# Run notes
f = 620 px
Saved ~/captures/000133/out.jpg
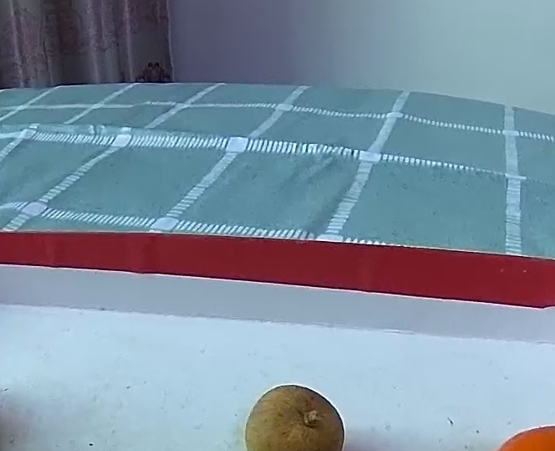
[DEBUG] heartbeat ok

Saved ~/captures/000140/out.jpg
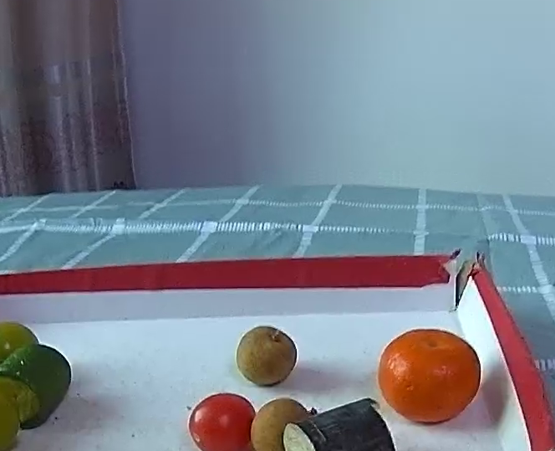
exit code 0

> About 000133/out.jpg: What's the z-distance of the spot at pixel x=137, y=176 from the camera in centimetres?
Approx. 39.7 cm.
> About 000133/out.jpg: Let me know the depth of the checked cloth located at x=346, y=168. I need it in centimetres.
Approx. 39.2 cm.
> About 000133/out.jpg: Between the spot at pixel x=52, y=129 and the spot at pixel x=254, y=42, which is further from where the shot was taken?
The spot at pixel x=254, y=42.
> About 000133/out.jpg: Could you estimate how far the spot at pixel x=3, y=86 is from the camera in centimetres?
Approx. 101.5 cm.
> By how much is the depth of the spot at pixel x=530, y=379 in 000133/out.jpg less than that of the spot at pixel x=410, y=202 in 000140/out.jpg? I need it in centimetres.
41.5 cm.
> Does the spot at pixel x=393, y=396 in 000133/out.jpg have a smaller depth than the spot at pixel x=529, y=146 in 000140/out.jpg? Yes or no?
Yes.
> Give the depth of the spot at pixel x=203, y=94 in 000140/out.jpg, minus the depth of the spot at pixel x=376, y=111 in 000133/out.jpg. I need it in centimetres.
86.6 cm.
